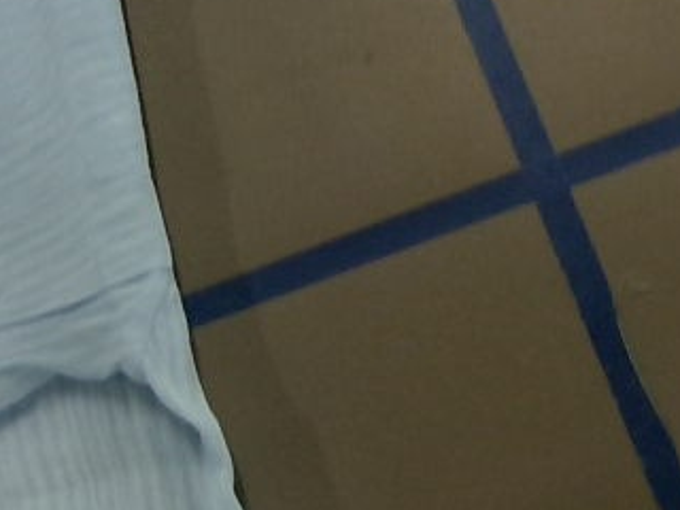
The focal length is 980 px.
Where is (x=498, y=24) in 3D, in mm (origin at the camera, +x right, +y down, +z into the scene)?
(45, -65, 275)

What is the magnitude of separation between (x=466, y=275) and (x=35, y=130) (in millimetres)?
132

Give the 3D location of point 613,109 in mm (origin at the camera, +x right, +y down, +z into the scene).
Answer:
(74, -40, 266)

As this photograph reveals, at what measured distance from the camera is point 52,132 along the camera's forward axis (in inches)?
11.20

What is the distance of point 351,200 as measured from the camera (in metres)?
0.277

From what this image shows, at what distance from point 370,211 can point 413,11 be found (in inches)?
2.34

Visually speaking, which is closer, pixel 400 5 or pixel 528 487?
pixel 528 487

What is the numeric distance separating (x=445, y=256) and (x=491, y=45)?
0.061 m

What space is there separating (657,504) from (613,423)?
0.073 ft

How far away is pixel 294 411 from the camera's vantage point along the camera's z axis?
27.3 cm

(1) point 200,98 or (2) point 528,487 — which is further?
(1) point 200,98

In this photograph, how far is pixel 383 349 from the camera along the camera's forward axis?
27.0 cm

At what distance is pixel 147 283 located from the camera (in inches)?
10.61

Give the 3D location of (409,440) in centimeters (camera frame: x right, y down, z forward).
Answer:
(1.9, 5.0, 26.7)

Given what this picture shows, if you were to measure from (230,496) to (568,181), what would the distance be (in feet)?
0.407

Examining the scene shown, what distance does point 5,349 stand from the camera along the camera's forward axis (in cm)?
27.8

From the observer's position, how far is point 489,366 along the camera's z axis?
26.5 centimetres

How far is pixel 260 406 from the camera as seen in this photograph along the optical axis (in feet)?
0.902

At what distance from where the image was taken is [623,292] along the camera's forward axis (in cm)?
26.0

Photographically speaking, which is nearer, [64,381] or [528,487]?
[528,487]

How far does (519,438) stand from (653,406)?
0.035m
